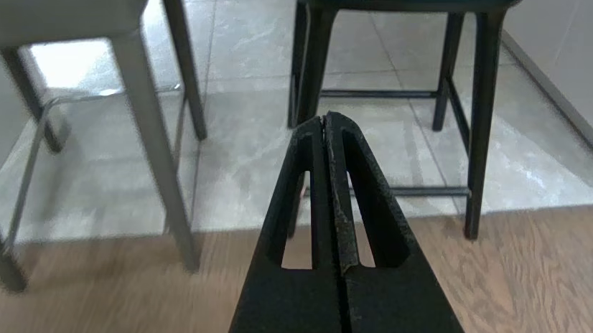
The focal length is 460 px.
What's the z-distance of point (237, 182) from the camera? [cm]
111.8cm.

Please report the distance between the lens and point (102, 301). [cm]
Approximately 89.4cm.

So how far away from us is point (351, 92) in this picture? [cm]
Roughly 115.9cm.

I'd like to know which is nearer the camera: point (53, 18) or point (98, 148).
Going with point (53, 18).

